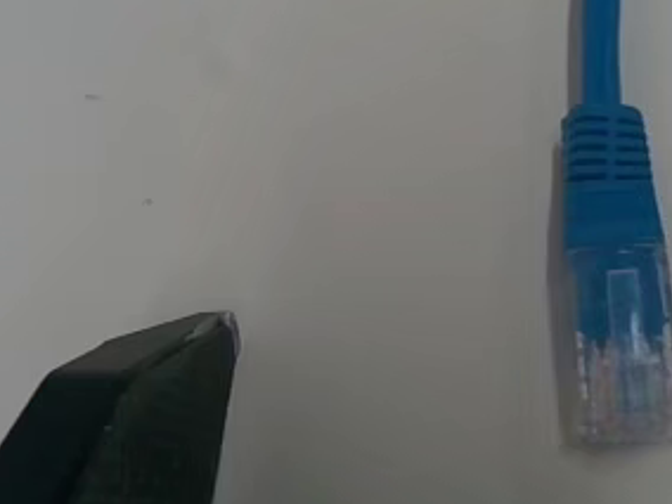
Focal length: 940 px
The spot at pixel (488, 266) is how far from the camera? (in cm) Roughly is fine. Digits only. 11
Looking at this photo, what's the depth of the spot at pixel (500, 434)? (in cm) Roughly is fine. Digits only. 10
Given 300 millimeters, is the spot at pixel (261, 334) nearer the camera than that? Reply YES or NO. YES
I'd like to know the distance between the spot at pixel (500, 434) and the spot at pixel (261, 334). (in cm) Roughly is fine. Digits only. 3
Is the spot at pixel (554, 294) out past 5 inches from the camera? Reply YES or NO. NO
